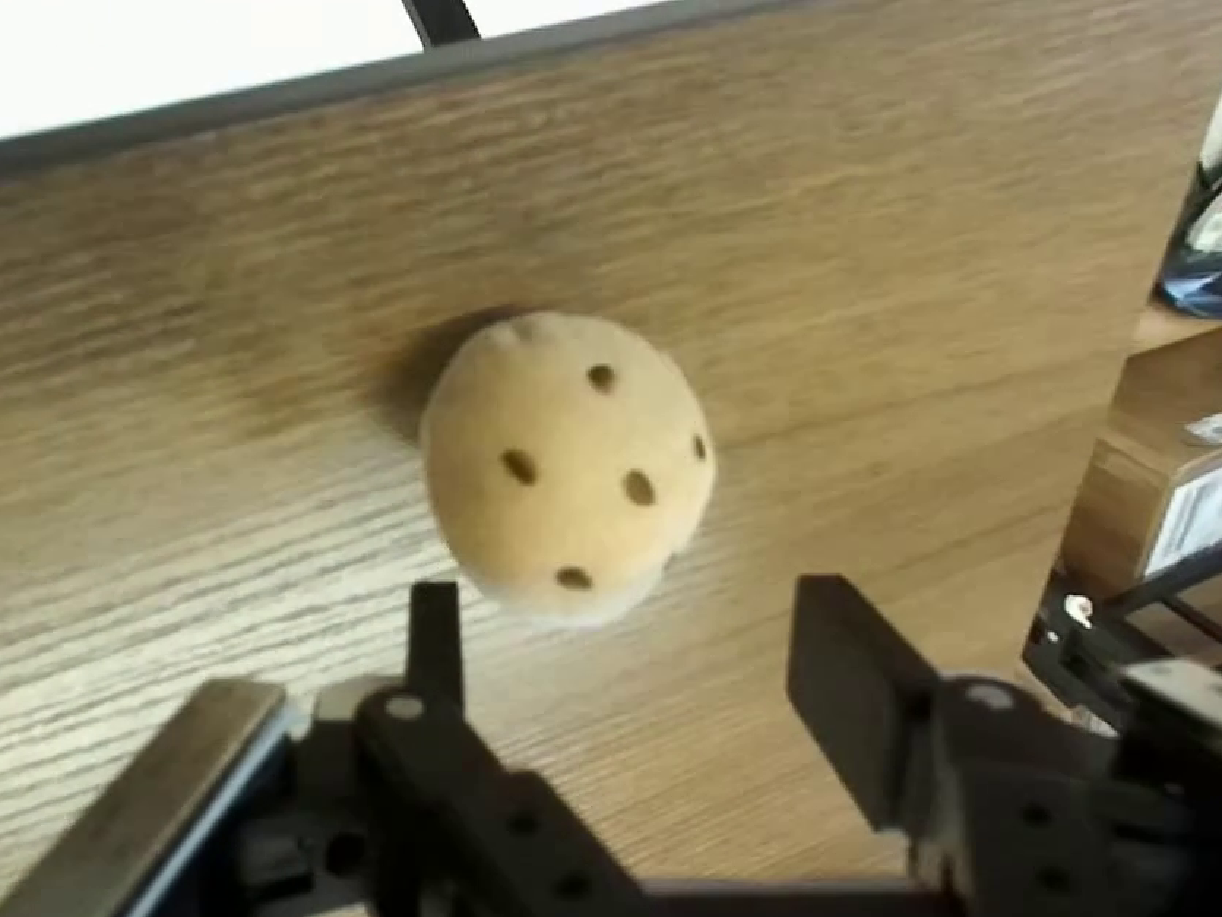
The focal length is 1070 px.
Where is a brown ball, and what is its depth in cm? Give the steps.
Location: (569, 448)
Endpoints: (473, 581), (650, 344)
Size in pixels = sqrt((650 - 473)**2 + (581 - 344)**2) = 296 px
Real size ~ 4.4 cm
Distance from the camera = focal length * real size / size in pixels = 1070 * 4.4 / 296 = 15.9 cm
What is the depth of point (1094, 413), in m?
0.248
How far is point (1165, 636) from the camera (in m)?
1.161
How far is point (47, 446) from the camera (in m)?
0.155
